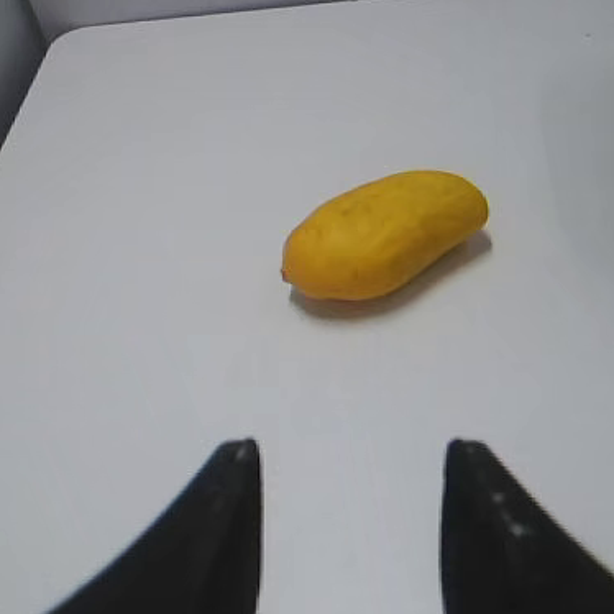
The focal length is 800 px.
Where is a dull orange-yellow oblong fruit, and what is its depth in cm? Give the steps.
Location: (381, 233)
Edges: (289, 281), (475, 188)
Size in pixels = √((475 - 289)² + (281 - 188)²) = 208 px
Real size ≈ 12.6 cm
Distance = focal length × real size / size in pixels = 800 × 12.6 / 208 = 48.5 cm
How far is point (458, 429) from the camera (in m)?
0.42
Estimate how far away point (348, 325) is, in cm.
46.9
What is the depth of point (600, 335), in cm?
45.7
